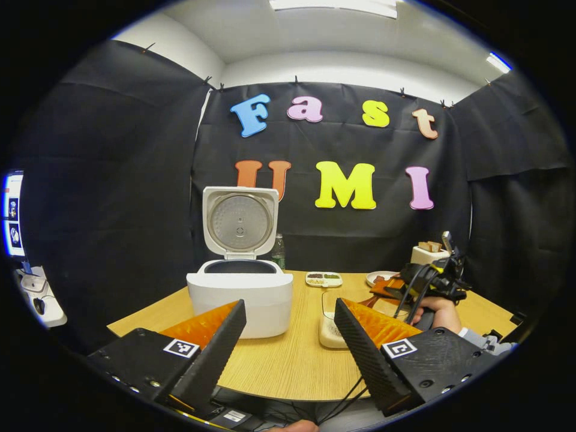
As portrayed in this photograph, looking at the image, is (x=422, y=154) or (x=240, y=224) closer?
(x=240, y=224)

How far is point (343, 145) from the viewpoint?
0.986 m

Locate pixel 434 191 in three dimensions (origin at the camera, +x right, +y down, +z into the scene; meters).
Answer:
(0.843, -0.169, 0.860)

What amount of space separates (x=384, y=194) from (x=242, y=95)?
1.176m

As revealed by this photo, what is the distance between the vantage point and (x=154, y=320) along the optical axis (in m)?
0.333

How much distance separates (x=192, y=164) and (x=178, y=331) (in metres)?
1.148

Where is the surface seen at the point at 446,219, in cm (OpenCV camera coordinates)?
(89.8, 1.7, 81.7)

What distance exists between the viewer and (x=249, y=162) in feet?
3.334

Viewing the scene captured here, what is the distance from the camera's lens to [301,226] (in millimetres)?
981

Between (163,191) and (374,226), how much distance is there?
112.0 centimetres

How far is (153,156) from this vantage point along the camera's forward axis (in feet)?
2.450

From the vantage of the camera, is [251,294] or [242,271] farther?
[242,271]

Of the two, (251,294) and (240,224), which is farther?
(240,224)

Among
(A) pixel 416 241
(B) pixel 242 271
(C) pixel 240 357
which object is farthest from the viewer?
(A) pixel 416 241

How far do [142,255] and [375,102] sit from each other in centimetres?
167.0

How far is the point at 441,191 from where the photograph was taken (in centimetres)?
84.2

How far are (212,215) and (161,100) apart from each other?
891 millimetres

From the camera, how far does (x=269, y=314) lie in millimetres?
337

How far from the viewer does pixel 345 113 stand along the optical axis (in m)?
0.977

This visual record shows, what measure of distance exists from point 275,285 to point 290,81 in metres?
1.384

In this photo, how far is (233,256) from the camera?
0.576 metres

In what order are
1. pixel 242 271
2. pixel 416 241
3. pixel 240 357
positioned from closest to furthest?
pixel 240 357
pixel 242 271
pixel 416 241

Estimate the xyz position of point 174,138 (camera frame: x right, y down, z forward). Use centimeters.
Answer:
(-63.6, -48.4, 84.5)
